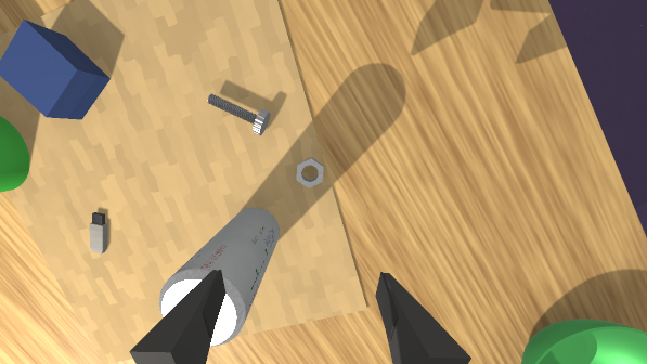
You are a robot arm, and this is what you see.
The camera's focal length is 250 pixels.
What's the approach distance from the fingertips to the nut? 12.9 cm from the fingertips.
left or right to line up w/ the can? Looks like left.
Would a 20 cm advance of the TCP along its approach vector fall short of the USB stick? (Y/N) N
